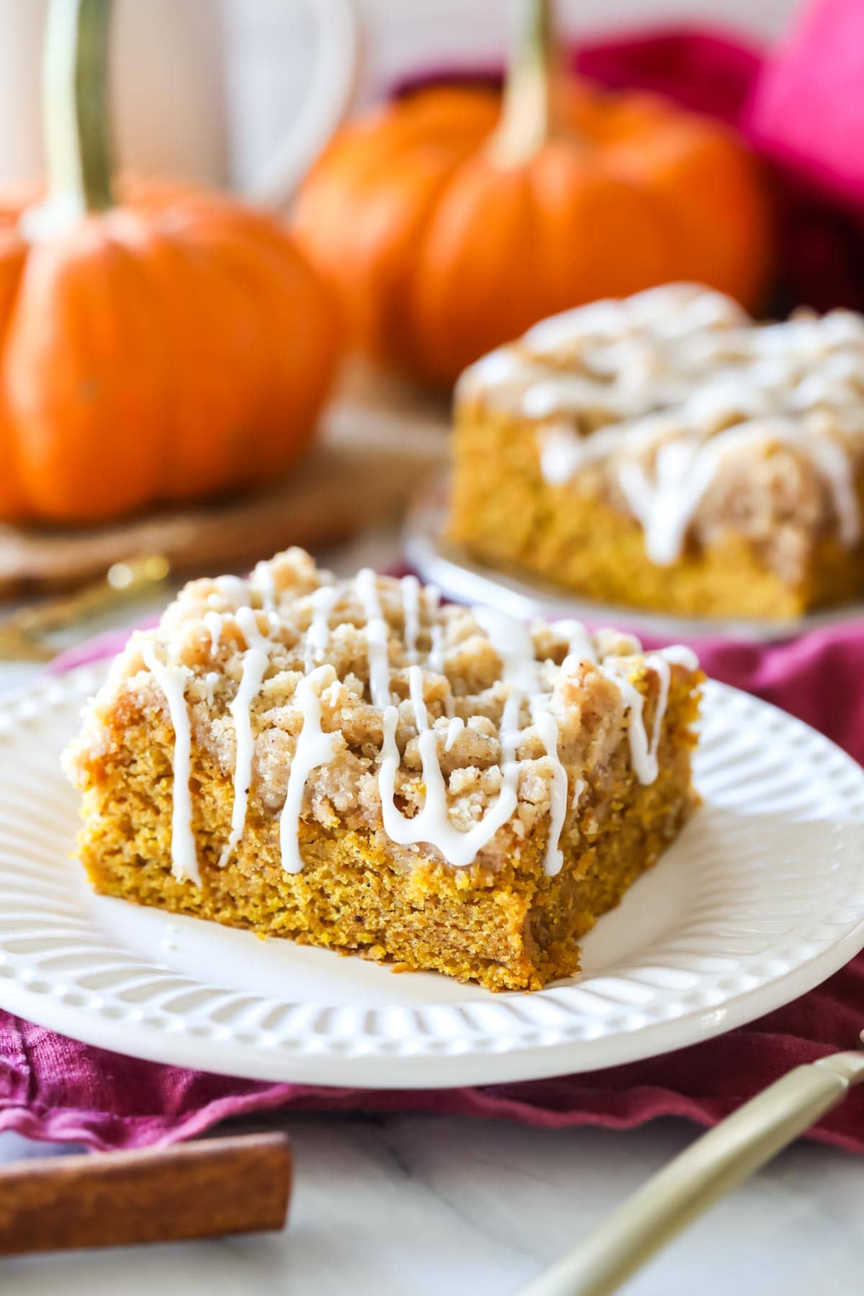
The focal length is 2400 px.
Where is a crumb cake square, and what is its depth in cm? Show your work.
Position in the image: (382, 772)
Endpoints: (71, 747), (688, 793)
Span in the image = √((688 − 71)² + (793 − 747)²) = 619 px
True span ≈ 8.5 cm
Depth = focal length × true span ÷ span in the image = 2400 × 8.5 ÷ 619 = 33.0 cm
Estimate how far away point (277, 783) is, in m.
0.325
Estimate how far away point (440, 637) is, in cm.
35.2
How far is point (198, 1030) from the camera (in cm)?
28.9
